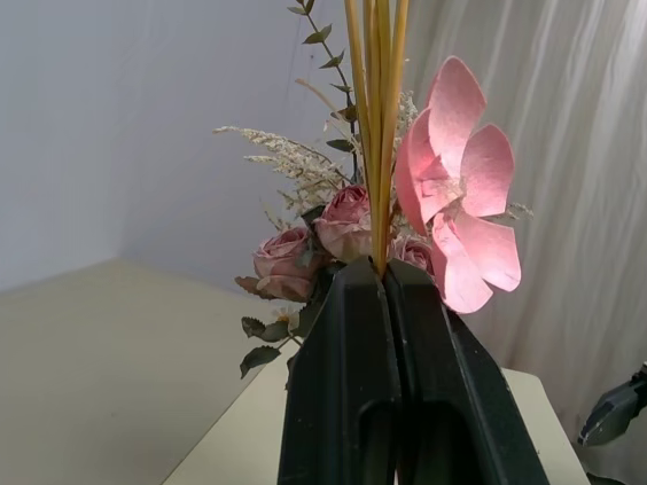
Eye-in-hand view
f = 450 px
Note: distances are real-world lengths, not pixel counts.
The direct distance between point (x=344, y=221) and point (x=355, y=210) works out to 0.7 cm.
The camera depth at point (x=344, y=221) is 20.2 cm.
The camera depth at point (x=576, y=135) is 135.8 cm.
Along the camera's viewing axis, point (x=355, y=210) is 20.4 cm out.
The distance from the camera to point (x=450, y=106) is 10.0 cm.
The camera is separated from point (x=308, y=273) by 22.5 cm.
